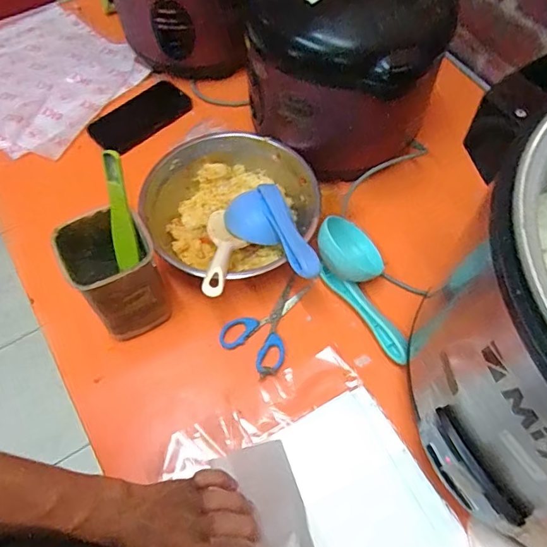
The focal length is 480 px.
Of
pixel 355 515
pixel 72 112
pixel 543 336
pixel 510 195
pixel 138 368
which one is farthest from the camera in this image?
pixel 72 112

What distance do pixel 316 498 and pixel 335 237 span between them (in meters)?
0.308

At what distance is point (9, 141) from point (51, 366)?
83.7 cm

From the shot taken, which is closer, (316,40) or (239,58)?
(316,40)

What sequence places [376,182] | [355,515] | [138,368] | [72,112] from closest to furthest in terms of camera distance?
[355,515]
[138,368]
[376,182]
[72,112]

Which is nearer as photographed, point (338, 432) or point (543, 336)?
point (543, 336)

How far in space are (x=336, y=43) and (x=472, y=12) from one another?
38.6 cm

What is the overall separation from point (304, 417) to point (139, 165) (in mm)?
471

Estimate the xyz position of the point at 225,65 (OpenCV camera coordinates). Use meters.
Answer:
(-0.080, -0.347, 0.802)

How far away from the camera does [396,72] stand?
21.47 inches

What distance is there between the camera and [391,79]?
55.4 centimetres

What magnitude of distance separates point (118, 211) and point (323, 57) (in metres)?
0.290

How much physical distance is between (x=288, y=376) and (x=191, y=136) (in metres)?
0.363

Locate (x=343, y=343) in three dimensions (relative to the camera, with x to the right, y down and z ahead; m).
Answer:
(0.089, 0.089, 0.608)

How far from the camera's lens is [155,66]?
2.644 feet

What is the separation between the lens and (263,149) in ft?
2.233

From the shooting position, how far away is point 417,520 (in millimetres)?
513

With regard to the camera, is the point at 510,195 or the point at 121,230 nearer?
the point at 510,195

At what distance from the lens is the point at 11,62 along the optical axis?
832 millimetres

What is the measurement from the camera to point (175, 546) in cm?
41.1

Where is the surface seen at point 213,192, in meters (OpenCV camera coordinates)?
(-0.088, -0.118, 0.701)

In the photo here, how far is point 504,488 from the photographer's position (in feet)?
1.332

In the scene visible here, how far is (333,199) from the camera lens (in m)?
0.709
